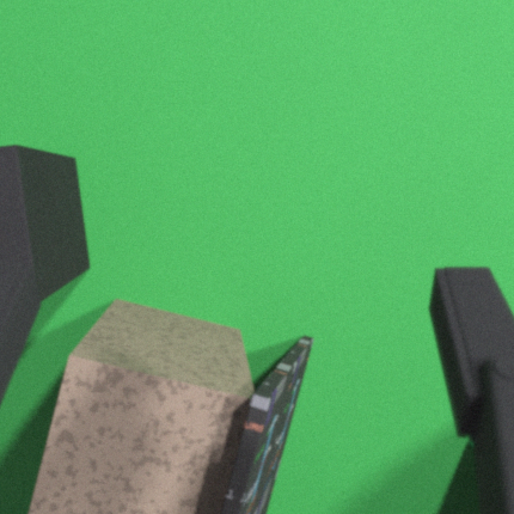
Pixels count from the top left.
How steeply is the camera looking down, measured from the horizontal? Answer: About 83°
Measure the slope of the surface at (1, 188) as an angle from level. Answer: About 0°
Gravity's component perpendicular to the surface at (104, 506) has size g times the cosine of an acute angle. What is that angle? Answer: About 0°
